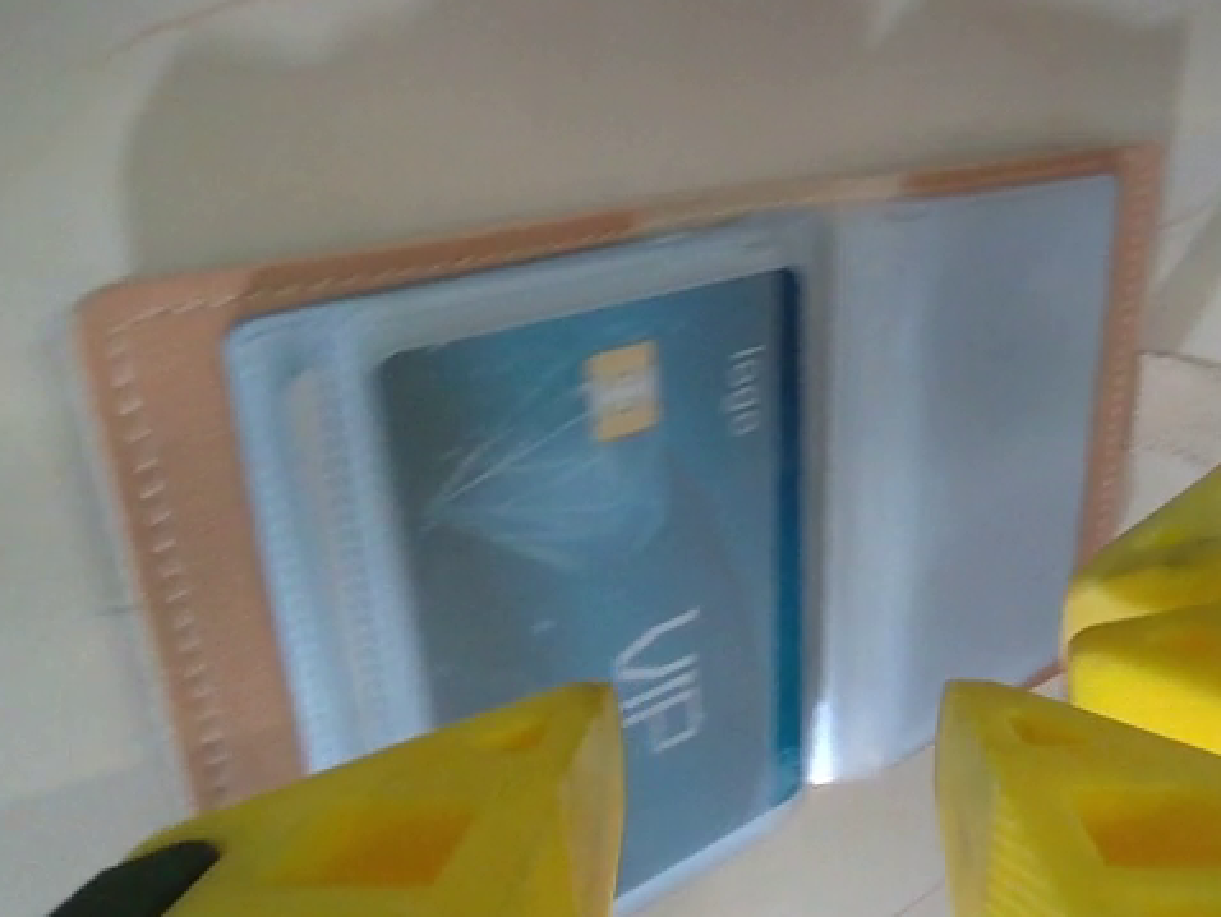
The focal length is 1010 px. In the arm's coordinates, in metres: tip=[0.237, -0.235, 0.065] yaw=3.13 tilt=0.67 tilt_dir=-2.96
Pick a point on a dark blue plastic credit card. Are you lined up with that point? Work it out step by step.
Dark blue plastic credit card: pixel (596, 565)
Spot straight below the gripper: (590, 572)
Error right in the image ≈ 0.001 m
Error up in the image ≈ 0.001 m
Image right, in the arm's axes = (cos(yaw), sin(yaw)) = (cos(3.13), sin(3.13)) = (-1.000, 0.012)
Image up, in the arm's axes = (-sin(yaw), cos(yaw)) = (-0.012, -1.000)
Move = error right × image right + error up × image up = 0.001 × (-1.000, 0.012) + 0.001 × (-0.012, -1.000) = (-0.001, -0.001) m
Target = tip + move = (0.237, -0.235) + (-0.001, -0.001) = (0.236, -0.236) m
Distance to move = √((-0.001)² + (-0.001)²) = 0.001 m
Lined up (within 0.02 m)? 0.001 < 0.02, so yes
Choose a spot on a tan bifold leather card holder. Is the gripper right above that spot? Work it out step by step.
Tan bifold leather card holder: pixel (162, 514)
Spot straight below the gripper: (590, 572)
Error right in the image ≈ -0.041 m
Error up in the image ≈ 0.017 m
Image right, in the arm's axes = (cos(yaw), sin(yaw)) = (cos(3.13), sin(3.13)) = (-1.000, 0.012)
Image up, in the arm's axes = (-sin(yaw), cos(yaw)) = (-0.012, -1.000)
Move = error right × image right + error up × image up = -0.041 × (-1.000, 0.012) + 0.017 × (-0.012, -1.000) = (0.041, -0.017) m
Target = tip + move = (0.237, -0.235) + (0.041, -0.017) = (0.278, -0.252) m
Distance to move = √(0.041² + (-0.017)²) = 0.044 m
Lined up (within 0.02 m)? 0.044 ≥ 0.02, so no
